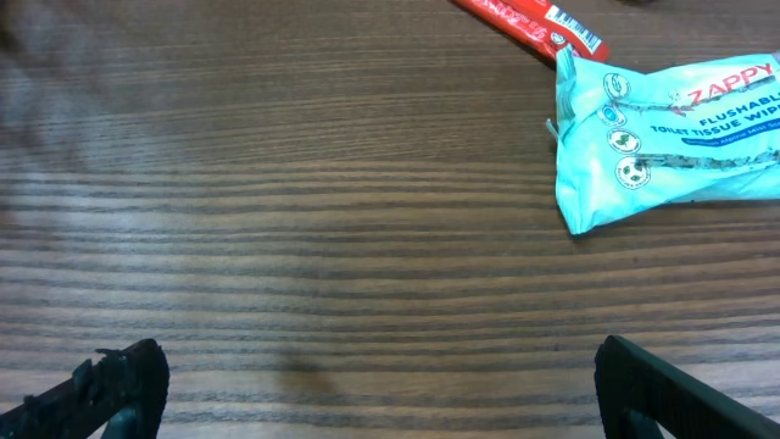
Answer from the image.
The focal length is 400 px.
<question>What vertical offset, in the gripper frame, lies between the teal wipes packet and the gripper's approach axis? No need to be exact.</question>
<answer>31mm up.</answer>
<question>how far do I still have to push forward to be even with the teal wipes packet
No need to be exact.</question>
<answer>103mm.</answer>
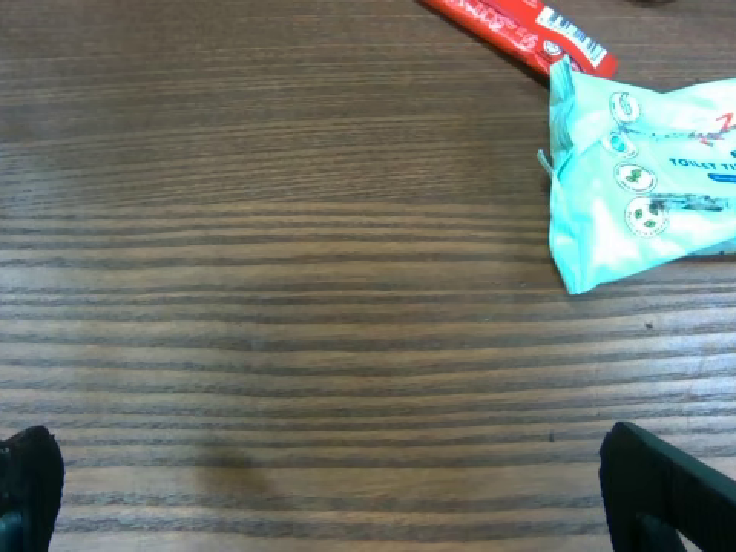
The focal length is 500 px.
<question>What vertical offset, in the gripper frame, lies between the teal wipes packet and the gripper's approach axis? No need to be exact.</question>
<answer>30mm up.</answer>
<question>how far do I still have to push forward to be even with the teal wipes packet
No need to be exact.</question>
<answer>102mm.</answer>
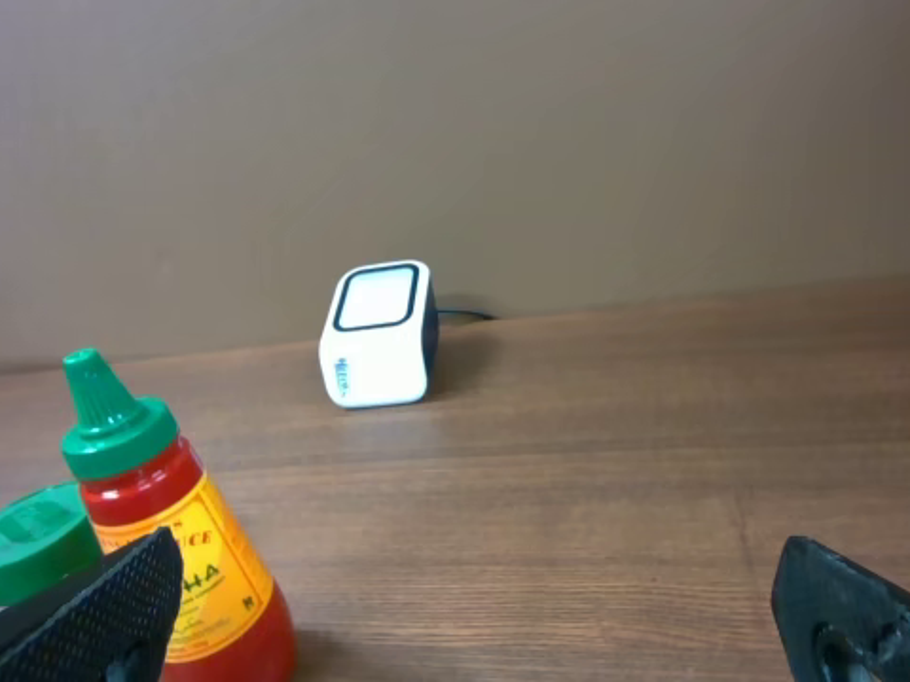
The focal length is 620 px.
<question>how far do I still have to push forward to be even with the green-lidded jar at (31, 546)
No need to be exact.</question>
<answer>152mm.</answer>
